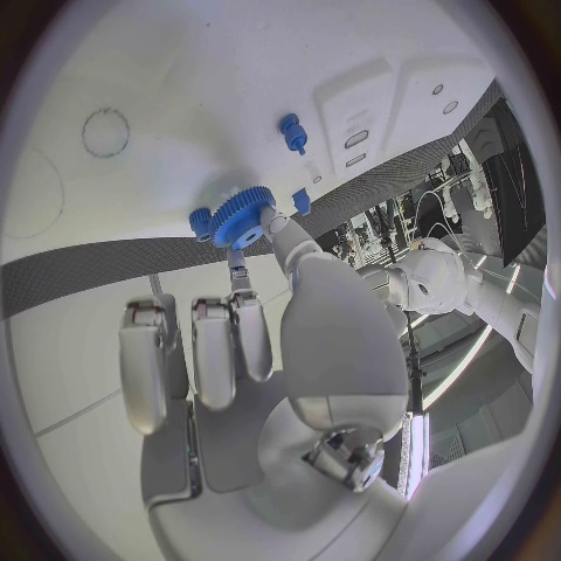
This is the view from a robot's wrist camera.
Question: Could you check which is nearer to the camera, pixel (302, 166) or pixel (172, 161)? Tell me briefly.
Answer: Pixel (172, 161), I think.

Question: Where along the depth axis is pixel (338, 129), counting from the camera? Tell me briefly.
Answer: Close to 4 inches.

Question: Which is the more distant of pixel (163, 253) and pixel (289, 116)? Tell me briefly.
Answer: Pixel (163, 253).

